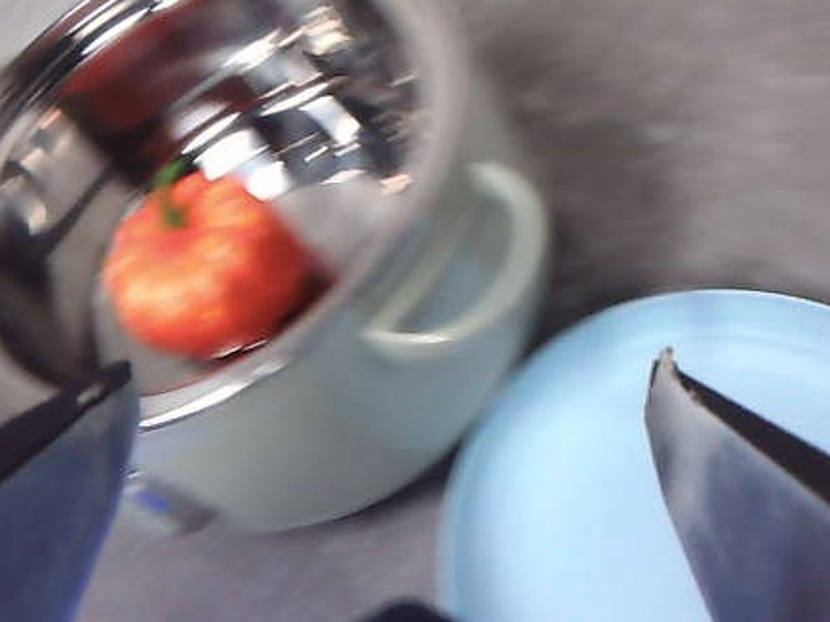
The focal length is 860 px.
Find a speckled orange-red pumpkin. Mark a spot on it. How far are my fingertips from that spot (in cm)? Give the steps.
Where the fingertips would meet: pixel (393, 383), depth ≈ 13.4 cm
Speckled orange-red pumpkin: pixel (204, 263), depth ≈ 33.4 cm
Forward = object depth − fingertip depth = 33.4 − 13.4 = 20.0 cm
Right of the fingertips ≈ -7.4 cm
Down from the fingertips ≈ -0.8 cm
Straight-line distance = √(forward² + right² + down²) = √(20.0² + (-7.4)² + (-0.8)²) = 21.3 cm
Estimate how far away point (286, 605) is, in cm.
36.1
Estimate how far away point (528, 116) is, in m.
0.447
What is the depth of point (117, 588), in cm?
39.6
